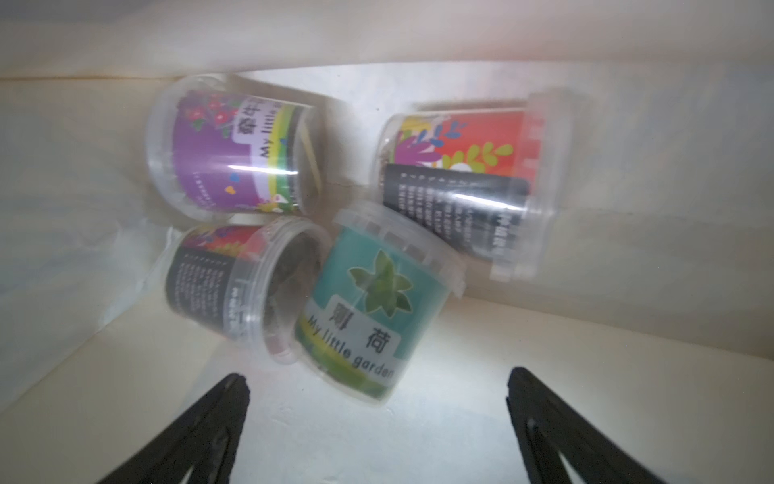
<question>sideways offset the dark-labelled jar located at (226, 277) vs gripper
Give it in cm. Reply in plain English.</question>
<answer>Laterally, the dark-labelled jar located at (226, 277) lies away from the gripper tips by 7.2 centimetres left.</answer>
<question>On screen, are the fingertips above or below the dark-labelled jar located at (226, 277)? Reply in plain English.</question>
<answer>The fingertips appear below the dark-labelled jar located at (226, 277) in the camera image.</answer>
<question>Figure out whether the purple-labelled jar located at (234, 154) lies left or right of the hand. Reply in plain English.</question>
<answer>Compared with the jaws, the purple-labelled jar located at (234, 154) is off to the left.</answer>
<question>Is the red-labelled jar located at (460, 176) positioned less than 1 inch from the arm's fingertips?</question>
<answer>nope</answer>
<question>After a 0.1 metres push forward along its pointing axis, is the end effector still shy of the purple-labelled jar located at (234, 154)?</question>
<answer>nope</answer>
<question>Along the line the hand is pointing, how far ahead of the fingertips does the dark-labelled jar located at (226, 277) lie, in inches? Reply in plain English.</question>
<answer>The axial distance from the jaws to the dark-labelled jar located at (226, 277) is 1.6 inches.</answer>
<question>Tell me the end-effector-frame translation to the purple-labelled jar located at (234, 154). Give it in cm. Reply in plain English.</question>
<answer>The hand-frame displacement from the fingertips to the purple-labelled jar located at (234, 154) is 7.1 centimetres left, 6.2 centimetres up and 7.0 centimetres forward.</answer>
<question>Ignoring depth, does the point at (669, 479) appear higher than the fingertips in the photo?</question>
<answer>Nope.</answer>
